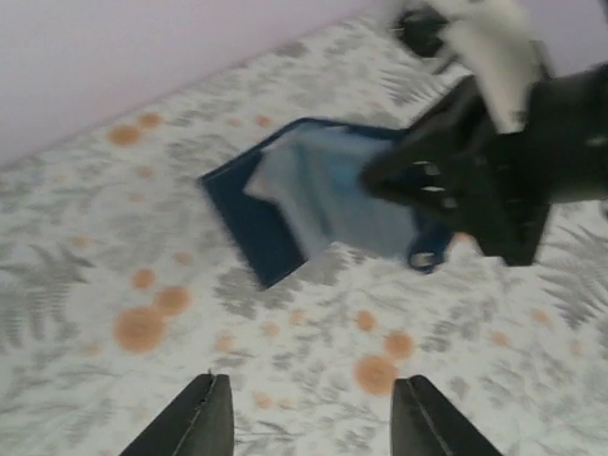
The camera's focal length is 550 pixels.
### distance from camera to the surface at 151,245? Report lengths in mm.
About 561 millimeters.

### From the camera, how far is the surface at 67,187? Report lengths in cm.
About 59.4 centimeters.

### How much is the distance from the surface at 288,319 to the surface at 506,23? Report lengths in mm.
About 362 millimeters.

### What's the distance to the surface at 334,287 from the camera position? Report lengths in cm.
About 55.7 centimeters.

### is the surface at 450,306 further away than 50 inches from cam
No.

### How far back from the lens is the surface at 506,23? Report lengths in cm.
About 22.5 centimeters.

